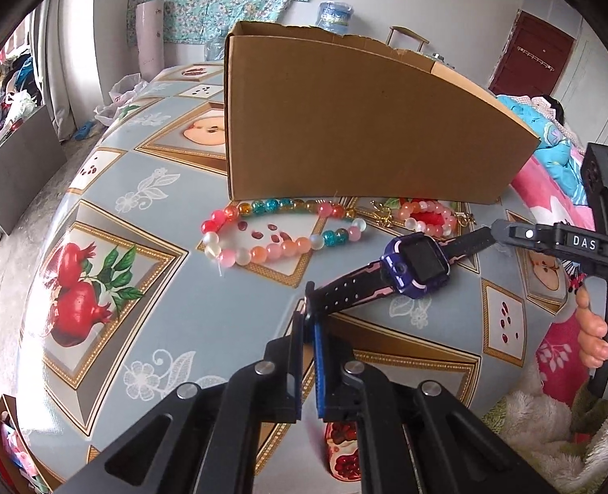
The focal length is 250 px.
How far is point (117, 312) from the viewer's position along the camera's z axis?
10.9 cm

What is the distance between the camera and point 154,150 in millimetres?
194

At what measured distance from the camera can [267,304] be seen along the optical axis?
13.0 cm

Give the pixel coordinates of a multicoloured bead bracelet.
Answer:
[280, 231]

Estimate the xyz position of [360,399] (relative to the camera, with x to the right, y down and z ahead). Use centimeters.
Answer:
(1.7, 4.6, 6.3)

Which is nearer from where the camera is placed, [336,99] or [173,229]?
[336,99]

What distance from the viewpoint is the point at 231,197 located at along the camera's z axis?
6.54 inches

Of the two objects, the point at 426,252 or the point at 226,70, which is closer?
the point at 226,70

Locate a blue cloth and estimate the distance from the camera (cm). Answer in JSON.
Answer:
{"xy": [175, 296], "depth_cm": 12.3}

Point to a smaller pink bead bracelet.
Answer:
(428, 217)

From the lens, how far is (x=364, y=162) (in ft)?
0.525

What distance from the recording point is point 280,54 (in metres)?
0.090

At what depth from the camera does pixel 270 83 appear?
0.103 metres

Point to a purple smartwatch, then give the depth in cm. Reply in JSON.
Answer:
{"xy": [418, 266], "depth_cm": 13.5}

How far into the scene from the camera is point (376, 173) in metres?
0.171

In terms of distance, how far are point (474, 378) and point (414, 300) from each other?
7.2 centimetres

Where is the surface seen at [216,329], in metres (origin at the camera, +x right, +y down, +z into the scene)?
(-0.046, 0.042, 0.117)

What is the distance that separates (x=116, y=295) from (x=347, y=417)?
139mm

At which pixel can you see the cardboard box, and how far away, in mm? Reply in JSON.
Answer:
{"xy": [364, 127], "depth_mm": 135}

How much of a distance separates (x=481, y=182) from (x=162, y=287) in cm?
28.2

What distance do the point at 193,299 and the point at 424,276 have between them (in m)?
0.133

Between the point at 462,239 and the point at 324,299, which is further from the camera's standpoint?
the point at 462,239
